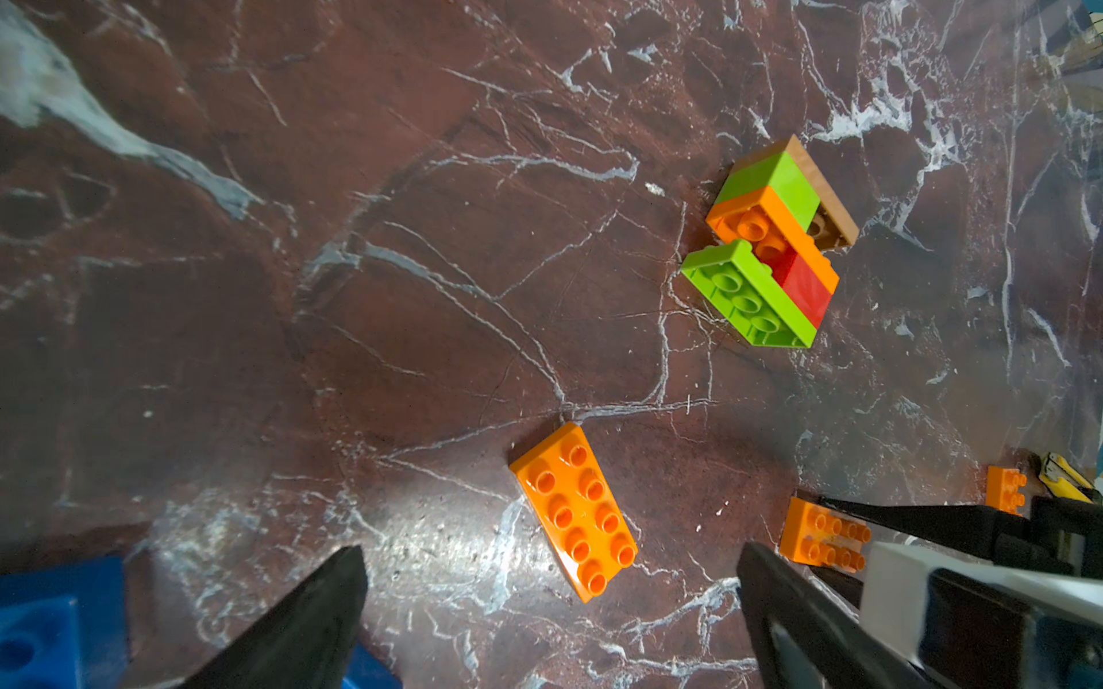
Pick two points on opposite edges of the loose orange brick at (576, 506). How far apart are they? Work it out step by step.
True span ≈ 6.6 cm
Edge pixels: (542, 441), (613, 576)
Apparent span = √((613 - 542)² + (576 - 441)²) = 153 px
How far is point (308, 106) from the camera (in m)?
0.12
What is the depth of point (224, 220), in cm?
11.6
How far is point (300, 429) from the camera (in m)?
0.13
